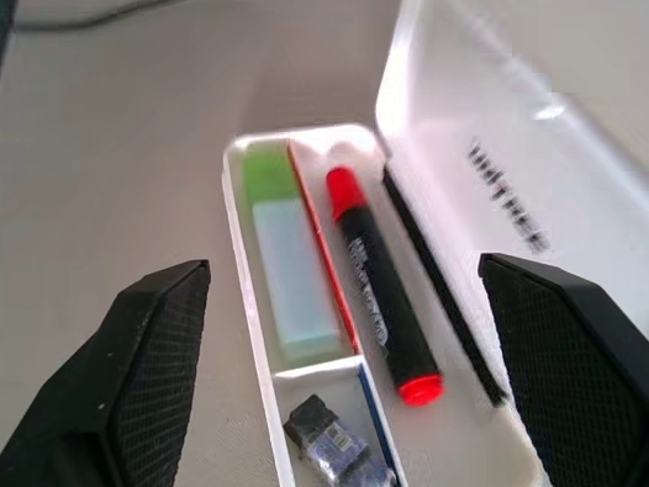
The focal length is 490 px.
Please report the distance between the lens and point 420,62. That's 0.23 m.
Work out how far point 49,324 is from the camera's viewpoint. 0.21 m.
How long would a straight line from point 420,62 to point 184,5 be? They're about 0.23 m apart.
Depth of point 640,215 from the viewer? That's 0.13 m.
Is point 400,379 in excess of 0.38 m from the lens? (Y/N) N
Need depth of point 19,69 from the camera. 0.31 m, roughly.
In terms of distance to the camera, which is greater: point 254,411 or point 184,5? Point 184,5 is the more distant one.
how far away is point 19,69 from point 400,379 Around 0.31 m.
